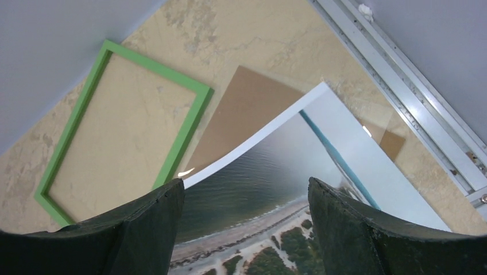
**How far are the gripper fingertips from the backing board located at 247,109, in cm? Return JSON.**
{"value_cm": 31.7}

